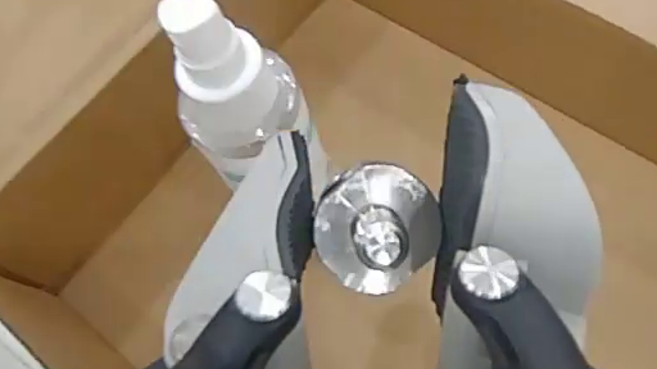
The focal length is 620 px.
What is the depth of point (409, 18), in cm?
30.6
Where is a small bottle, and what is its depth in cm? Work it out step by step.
Location: (240, 91)
Edge pixels: (179, 114), (293, 74)
Size in the image = √((293 - 179)² + (114 - 74)²) = 121 px
True size ≈ 3.6 cm
Distance from the camera = focal length × true size / size in the image = 620 × 3.6 / 121 = 18.4 cm
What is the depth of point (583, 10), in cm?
23.3
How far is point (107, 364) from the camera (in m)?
0.233
